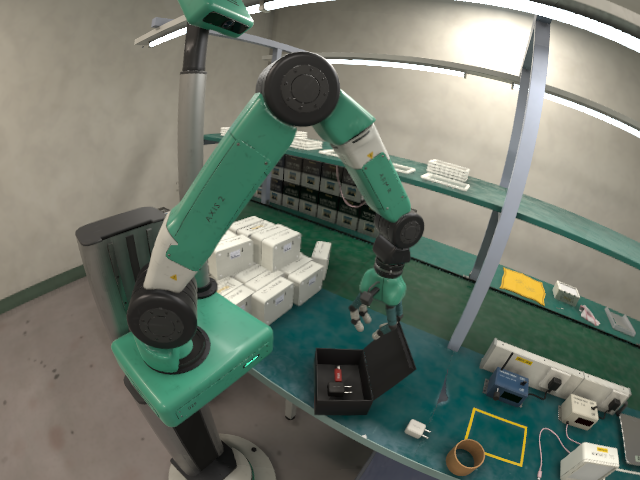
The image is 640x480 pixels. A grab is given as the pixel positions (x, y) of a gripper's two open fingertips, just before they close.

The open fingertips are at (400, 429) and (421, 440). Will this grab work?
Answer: Yes

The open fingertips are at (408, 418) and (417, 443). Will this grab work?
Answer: Yes

